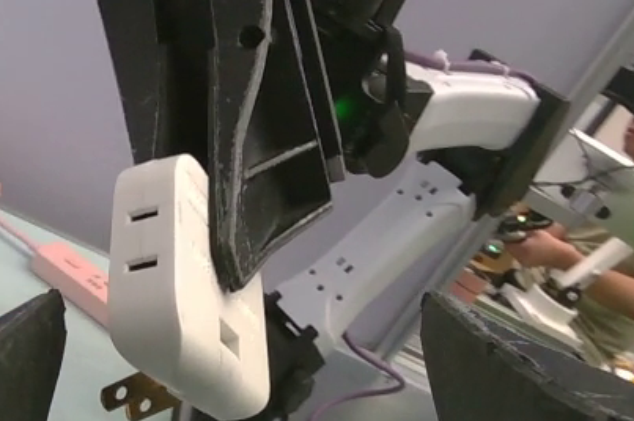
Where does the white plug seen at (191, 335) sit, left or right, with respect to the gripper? Going by the photo, left.
